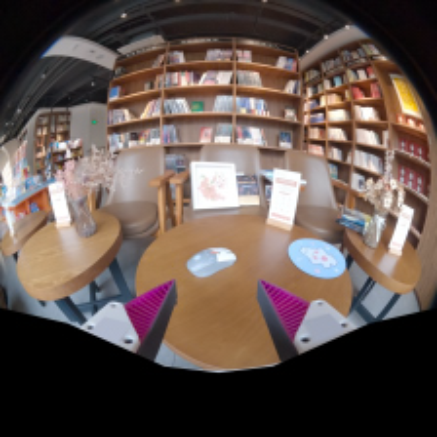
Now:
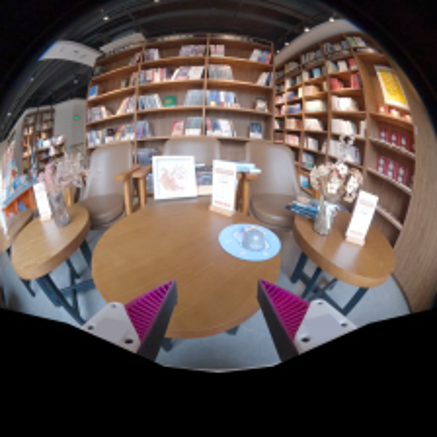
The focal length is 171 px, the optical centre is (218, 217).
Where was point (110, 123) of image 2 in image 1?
[133, 127]
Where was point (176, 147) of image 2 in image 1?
[213, 153]
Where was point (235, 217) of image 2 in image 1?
[294, 231]
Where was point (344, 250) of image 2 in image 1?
[386, 261]
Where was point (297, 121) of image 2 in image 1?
[320, 131]
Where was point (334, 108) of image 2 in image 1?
[358, 117]
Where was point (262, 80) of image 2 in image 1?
[289, 88]
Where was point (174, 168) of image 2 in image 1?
[214, 176]
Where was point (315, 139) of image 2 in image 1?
[339, 149]
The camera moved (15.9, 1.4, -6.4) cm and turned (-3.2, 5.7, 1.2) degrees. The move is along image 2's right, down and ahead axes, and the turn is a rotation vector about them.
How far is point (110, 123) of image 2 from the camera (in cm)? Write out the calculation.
Same point in image 1: (133, 127)
Lens distortion: too large to triangulate
Depth ~ 176.7 cm
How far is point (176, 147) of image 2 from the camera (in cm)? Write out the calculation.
Same point in image 1: (213, 153)
Lens distortion: too large to triangulate
Depth ~ 120.0 cm
